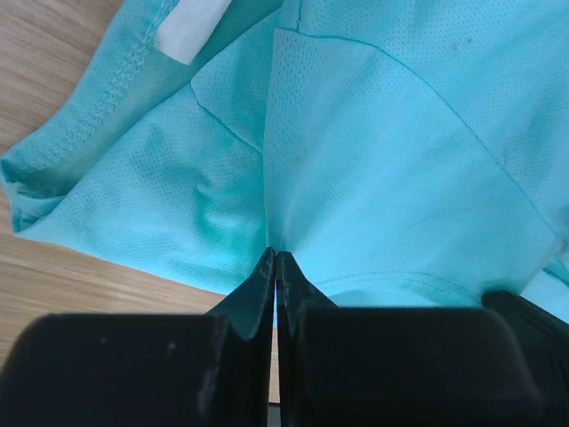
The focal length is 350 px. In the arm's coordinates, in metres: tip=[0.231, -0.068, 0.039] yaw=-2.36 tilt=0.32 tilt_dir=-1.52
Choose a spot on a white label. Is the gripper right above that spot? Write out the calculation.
White label: pixel (187, 28)
Where the gripper would land: (268, 230)
Error right in the image ≈ -0.025 m
Error up in the image ≈ 0.087 m
Image right, in the arm's axes = (cos(yaw), sin(yaw)) = (cos(-2.36), sin(-2.36)) = (-0.710, -0.704)
Image up, in the arm's axes = (-sin(yaw), cos(yaw)) = (0.704, -0.710)
Move = error right × image right + error up × image up = -0.025 × (-0.710, -0.704) + 0.087 × (0.704, -0.710) = (0.079, -0.044) m
New position = tip + move = (0.231, -0.068) + (0.079, -0.044) = (0.310, -0.112) m
Distance to move = √(0.079² + (-0.044)²) = 0.090 m
Lined up (within 0.02 m)? 0.090 ≥ 0.02, so no
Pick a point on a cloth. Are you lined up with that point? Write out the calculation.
Cloth: pixel (376, 140)
Where the gripper would land: (268, 230)
Error right in the image ≈ 0.041 m
Error up in the image ≈ 0.047 m
Image right, in the arm's axes = (cos(yaw), sin(yaw)) = (cos(-2.36), sin(-2.36)) = (-0.710, -0.704)
Image up, in the arm's axes = (-sin(yaw), cos(yaw)) = (0.704, -0.710)
Move = error right × image right + error up × image up = 0.041 × (-0.710, -0.704) + 0.047 × (0.704, -0.710) = (0.004, -0.062) m
New position = tip + move = (0.231, -0.068) + (0.004, -0.062) = (0.235, -0.130) m
Distance to move = √(0.004² + (-0.062)²) = 0.062 m
Lined up (within 0.02 m)? 0.062 ≥ 0.02, so no
